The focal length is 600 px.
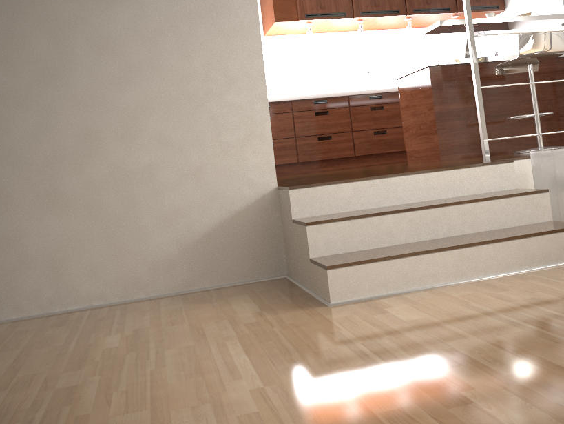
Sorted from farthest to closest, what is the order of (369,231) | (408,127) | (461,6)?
(461,6)
(408,127)
(369,231)

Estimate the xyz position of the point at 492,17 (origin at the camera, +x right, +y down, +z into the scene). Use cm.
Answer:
(165, -151, 452)

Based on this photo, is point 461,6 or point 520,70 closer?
point 520,70

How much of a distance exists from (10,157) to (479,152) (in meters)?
3.40

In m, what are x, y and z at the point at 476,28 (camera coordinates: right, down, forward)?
(1.57, -1.47, 4.67)

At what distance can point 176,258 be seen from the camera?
2.98m

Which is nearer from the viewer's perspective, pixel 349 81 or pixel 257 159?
pixel 257 159

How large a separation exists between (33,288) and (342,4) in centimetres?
452

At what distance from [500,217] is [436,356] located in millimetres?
1329

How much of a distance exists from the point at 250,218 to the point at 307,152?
319 cm

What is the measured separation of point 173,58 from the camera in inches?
115

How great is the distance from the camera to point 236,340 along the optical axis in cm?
206

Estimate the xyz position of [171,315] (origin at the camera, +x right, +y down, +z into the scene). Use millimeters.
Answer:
(-448, 412, 2547)

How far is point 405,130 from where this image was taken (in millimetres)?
5178

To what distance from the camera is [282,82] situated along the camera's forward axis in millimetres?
6691

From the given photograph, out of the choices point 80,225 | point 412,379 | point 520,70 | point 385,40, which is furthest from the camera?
point 385,40

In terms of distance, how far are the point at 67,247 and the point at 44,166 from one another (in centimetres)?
39

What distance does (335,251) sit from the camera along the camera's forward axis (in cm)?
262

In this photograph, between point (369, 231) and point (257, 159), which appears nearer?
point (369, 231)

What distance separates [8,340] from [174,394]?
1147mm

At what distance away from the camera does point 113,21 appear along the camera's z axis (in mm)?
2854

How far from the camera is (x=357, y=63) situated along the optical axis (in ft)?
21.8

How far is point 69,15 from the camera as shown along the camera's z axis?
9.22ft
